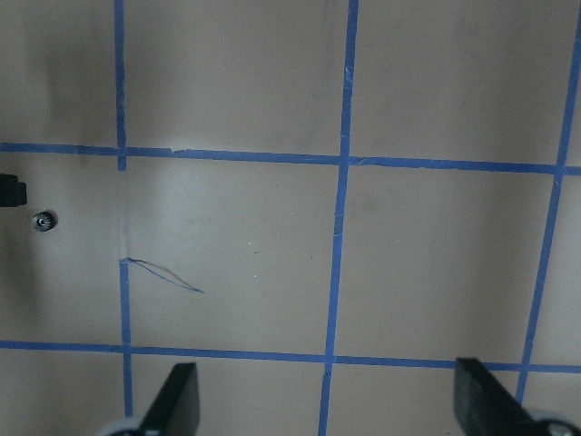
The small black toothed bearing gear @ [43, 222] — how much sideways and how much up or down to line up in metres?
left: 0.297 and up: 0.017
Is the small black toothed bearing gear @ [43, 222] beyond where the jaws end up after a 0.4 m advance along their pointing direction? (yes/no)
no
